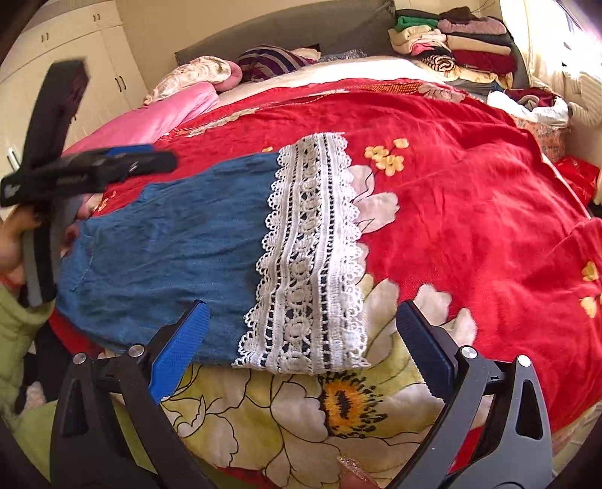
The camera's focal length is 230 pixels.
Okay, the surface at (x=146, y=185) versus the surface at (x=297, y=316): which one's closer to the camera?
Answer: The surface at (x=297, y=316).
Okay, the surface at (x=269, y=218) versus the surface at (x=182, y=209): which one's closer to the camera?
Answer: The surface at (x=269, y=218).
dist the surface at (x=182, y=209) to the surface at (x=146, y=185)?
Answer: 13.5 centimeters.
